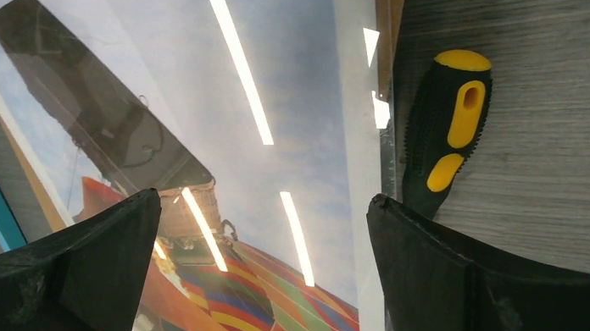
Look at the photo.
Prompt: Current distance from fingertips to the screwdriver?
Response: I'd put it at 0.085 m.

